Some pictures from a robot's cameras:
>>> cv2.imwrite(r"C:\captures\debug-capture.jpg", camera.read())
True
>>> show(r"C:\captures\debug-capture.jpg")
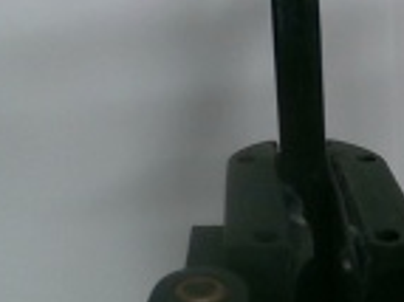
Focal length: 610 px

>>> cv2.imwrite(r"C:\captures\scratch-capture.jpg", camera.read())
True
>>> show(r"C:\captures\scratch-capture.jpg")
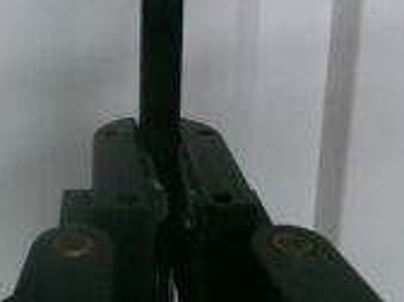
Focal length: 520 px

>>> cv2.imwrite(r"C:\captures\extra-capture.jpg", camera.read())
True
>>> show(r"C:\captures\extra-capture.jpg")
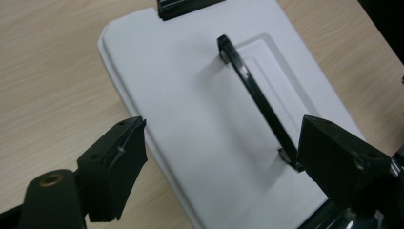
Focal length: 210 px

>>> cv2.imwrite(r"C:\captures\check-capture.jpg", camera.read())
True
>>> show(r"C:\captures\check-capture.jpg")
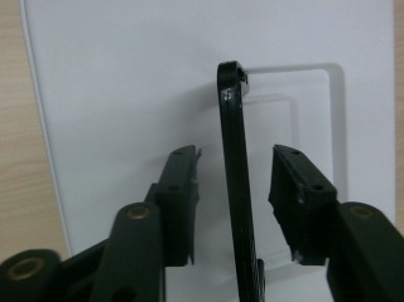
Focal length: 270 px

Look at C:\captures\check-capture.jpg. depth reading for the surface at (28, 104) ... 9 inches
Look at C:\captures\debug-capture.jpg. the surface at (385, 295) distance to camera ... 3 inches
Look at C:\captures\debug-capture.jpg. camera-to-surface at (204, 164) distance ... 6 inches
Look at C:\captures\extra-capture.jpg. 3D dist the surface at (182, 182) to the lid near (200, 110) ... 2 inches
